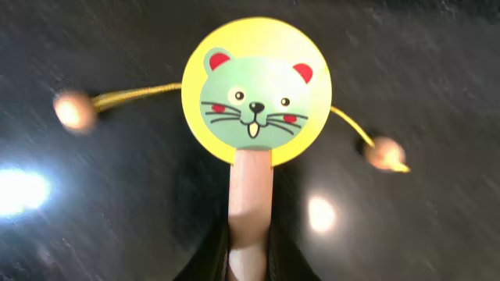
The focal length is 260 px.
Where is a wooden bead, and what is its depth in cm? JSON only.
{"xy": [73, 106], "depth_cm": 8.8}
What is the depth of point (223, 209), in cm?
10.0
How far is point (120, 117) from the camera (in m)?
0.096
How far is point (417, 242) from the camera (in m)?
0.104
